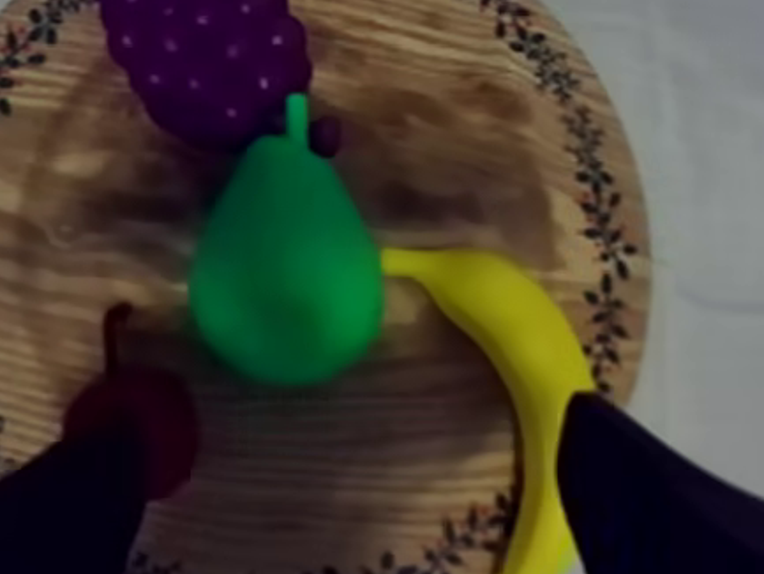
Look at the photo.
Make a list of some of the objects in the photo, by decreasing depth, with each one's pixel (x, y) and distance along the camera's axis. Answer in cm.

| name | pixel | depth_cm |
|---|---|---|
| green toy pear | [286, 287] | 20.4 |
| red toy cherry | [159, 407] | 20.4 |

